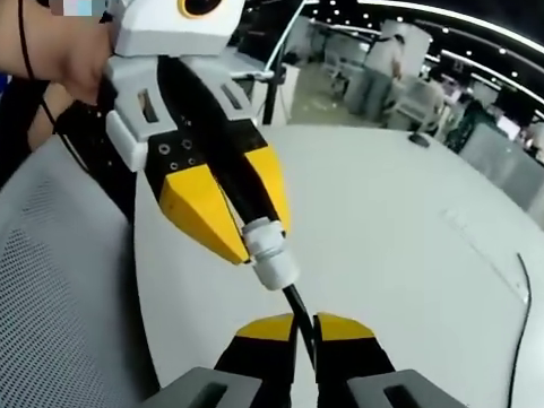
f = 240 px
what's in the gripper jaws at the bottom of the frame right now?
a thin black cable
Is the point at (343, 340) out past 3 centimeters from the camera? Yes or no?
yes
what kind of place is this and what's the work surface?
It's an indoor office or lab-like space with a plain white tabletop.
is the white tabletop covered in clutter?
No, the tabletop is mostly clear.
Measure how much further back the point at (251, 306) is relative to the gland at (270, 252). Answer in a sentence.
Taking the gland at (270, 252) as the reference, the point at (251, 306) is farther away by 14.4 centimeters.
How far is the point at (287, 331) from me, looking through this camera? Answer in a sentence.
In this image, the depth of the point at (287, 331) is roughly 8.3 centimeters.
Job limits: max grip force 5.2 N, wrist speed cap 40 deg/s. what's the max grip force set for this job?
The max grip force is set to 5.2 N.
